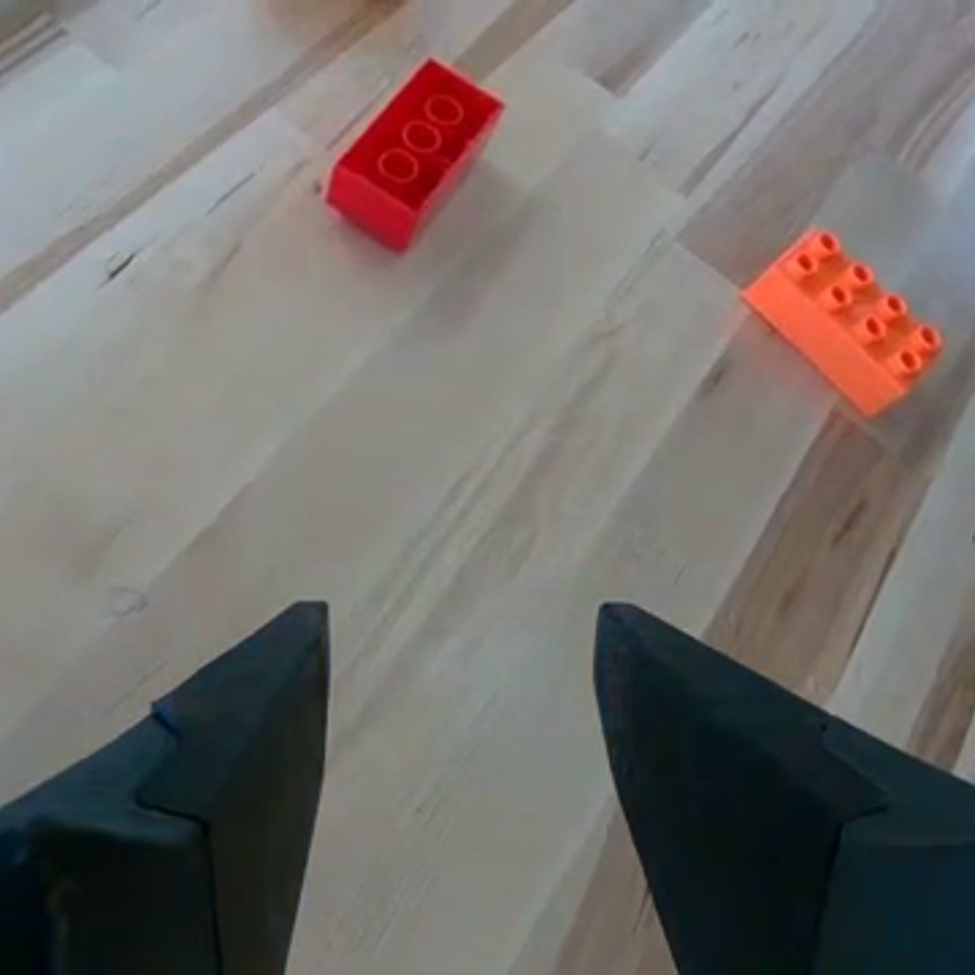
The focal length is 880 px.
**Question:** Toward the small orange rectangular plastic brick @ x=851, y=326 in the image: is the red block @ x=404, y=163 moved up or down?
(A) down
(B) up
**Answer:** A

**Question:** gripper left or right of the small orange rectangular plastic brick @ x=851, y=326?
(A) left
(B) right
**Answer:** A

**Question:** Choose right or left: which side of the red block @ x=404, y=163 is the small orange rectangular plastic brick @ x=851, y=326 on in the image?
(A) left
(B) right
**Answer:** B

